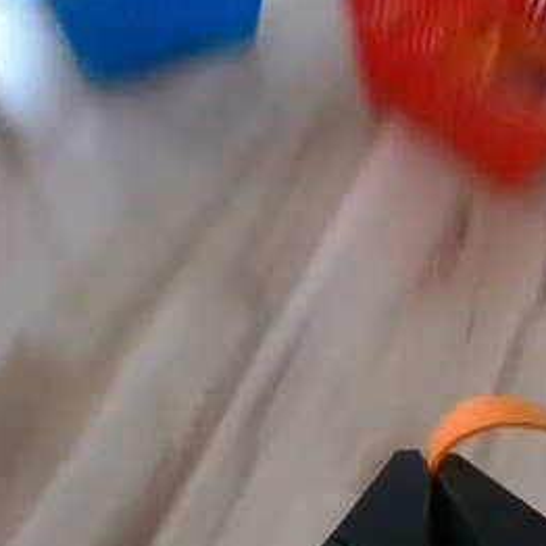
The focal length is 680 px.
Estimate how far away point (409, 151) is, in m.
0.317
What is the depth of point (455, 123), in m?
0.293
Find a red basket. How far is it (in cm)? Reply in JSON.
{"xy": [503, 67], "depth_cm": 33.1}
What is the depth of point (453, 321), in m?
0.273
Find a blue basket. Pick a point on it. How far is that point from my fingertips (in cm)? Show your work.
Where the fingertips would meet: at (423, 494), depth ~ 11.0 cm
Blue basket: at (132, 32), depth ~ 31.3 cm
Ahead = object depth - fingertip depth = 31.3 - 11.0 = 20.3 cm
Right of the fingertips ~ -11.7 cm
Down from the fingertips ~ -17.9 cm
Distance = sqrt(ahead**2 + right**2 + down**2) = sqrt(20.3**2 + (-11.7)**2 + (-17.9)**2) = 29.5 cm
